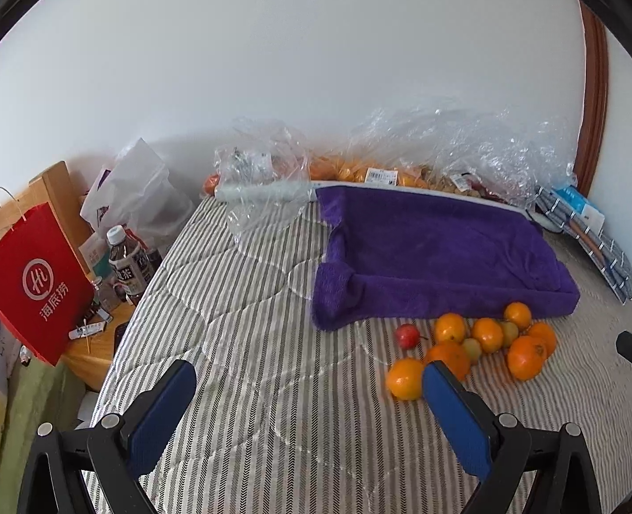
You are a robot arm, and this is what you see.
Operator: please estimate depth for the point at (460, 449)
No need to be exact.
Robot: ~66 millimeters
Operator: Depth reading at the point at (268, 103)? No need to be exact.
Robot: ~485 millimeters
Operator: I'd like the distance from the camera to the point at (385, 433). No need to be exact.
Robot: ~168 millimeters
